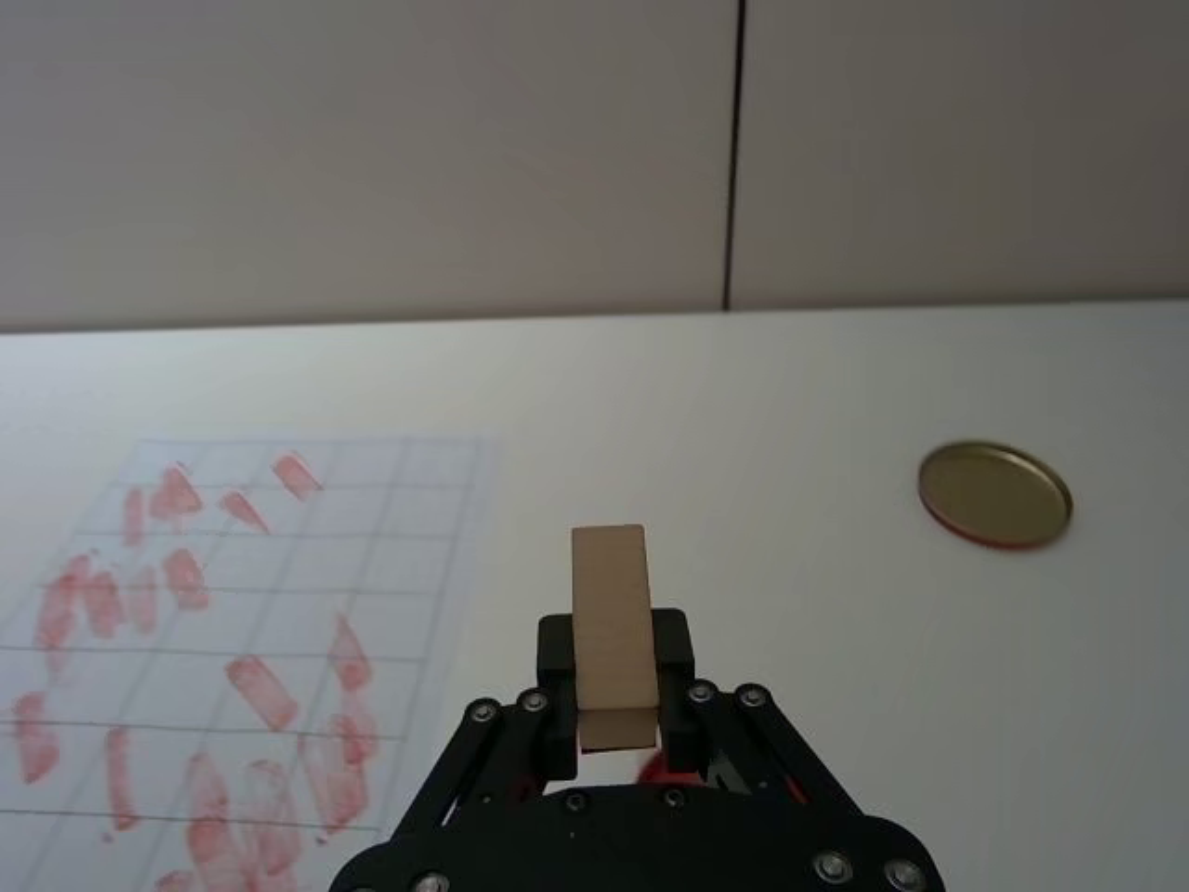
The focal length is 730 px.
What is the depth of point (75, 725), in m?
0.291
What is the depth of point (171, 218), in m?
0.438
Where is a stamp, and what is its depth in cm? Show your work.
Pixel: (610, 614)
Edge pixels: (606, 527), (620, 747)
Span in the image = sqrt((620 - 606)**2 + (747 - 527)**2) = 220 px
Physical span ~ 4.8 cm
Depth = focal length * physical span / span in the image = 730 * 4.8 / 220 = 15.9 cm
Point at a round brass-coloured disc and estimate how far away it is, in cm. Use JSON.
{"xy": [993, 495], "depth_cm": 34.4}
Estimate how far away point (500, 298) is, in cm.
46.7
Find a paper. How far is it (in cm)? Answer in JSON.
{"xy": [400, 530], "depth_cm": 35.3}
